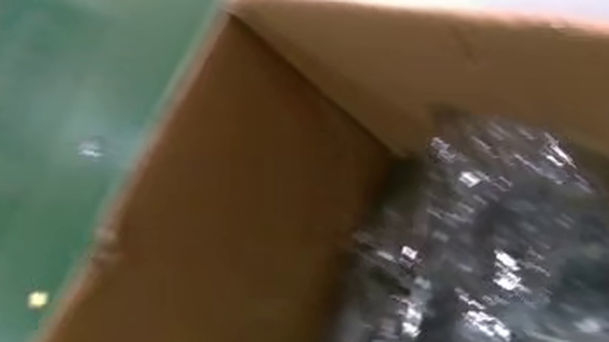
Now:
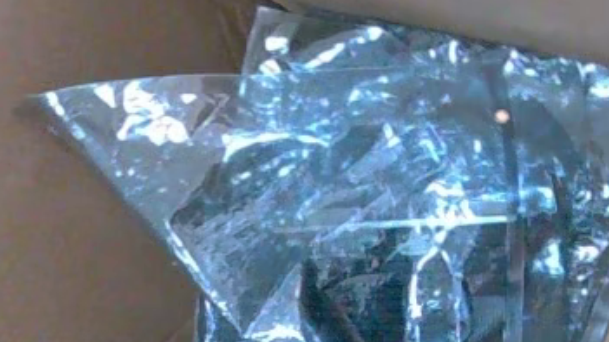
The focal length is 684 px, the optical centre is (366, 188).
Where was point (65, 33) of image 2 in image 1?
[220, 153]
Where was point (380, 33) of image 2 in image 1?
[471, 180]
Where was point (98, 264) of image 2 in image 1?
out of view
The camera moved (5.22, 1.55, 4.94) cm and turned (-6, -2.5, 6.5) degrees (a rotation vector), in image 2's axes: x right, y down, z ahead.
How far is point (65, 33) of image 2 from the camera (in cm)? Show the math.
Same point in image 1: (220, 153)
Lens distortion: small
Corrected for the turn = (220, 153) rotated by (6, 2.5, -6.5) degrees = (243, 96)
Shift in x = 243 - 65 = 178 px
Pixels from centre = 243 - 366 = -123 px
Depth = (focal length · move right - pixels from centre · move ahead) / shift = (684 · 5.22 - (-123) · 4.94) / 178 = (3570.48 - (-607.62)) / 178 = 4178.1 / 178 = 23.5 cm
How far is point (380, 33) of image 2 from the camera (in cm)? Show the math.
Same point in image 1: (471, 180)
Lens distortion: small
Corrected for the turn = (471, 180) rotated by (6, 2.5, -6.5) degrees = (497, 94)
Shift in x = 497 - 380 = 117 px
Pixels from centre = 497 - 366 = 131 px
Depth = (focal length · move right - pixels from centre · move ahead) / shift = (684 · 5.22 - 131 · 4.94) / 117 = (3570.48 - 647.14) / 117 = 2923.34 / 117 = 25.0 cm
